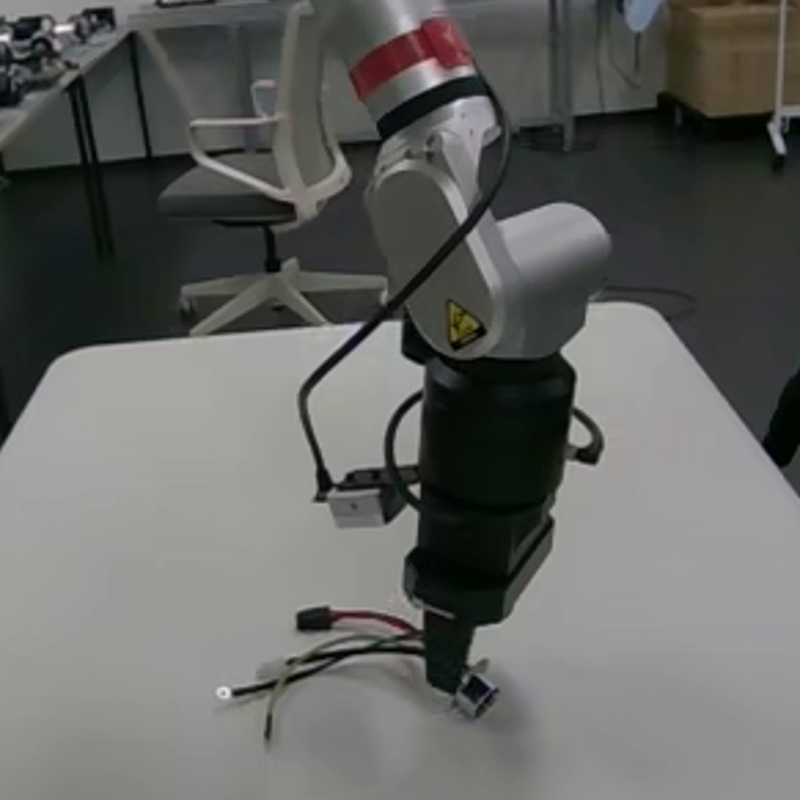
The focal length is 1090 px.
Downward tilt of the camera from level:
27°
